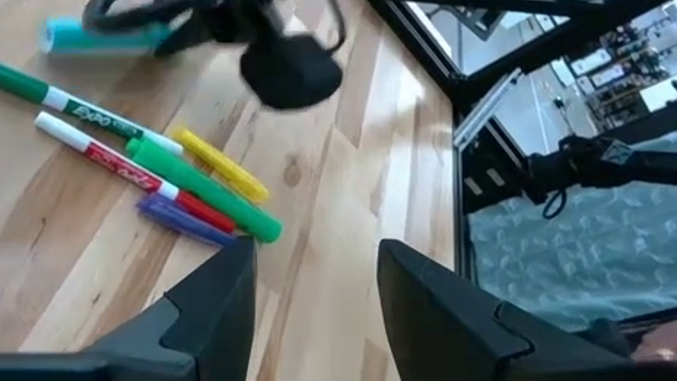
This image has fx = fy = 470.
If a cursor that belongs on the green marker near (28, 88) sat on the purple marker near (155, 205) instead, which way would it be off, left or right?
Right.

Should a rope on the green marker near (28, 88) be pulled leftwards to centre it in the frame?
No.

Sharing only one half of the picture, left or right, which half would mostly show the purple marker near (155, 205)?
Left.

